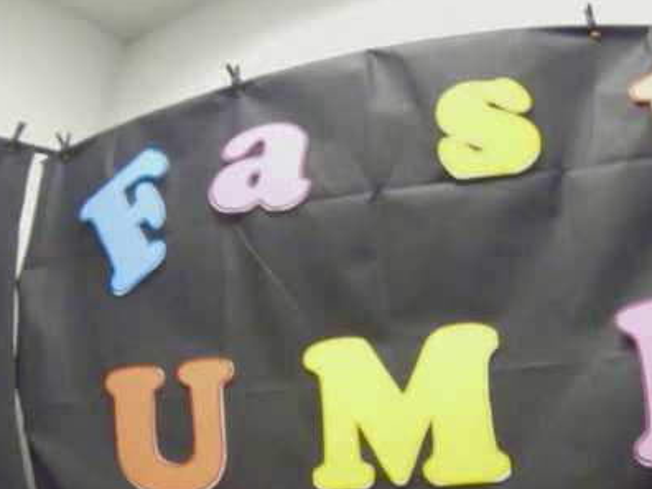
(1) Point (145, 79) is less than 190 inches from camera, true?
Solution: yes
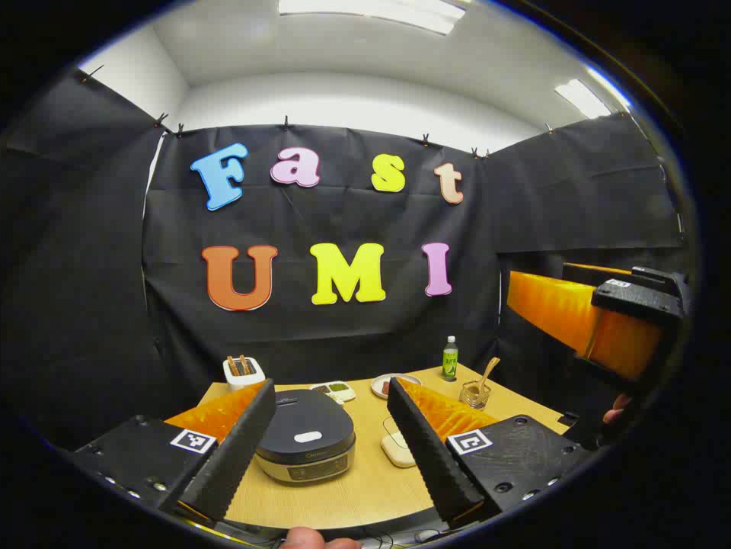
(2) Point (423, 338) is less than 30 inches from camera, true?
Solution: no
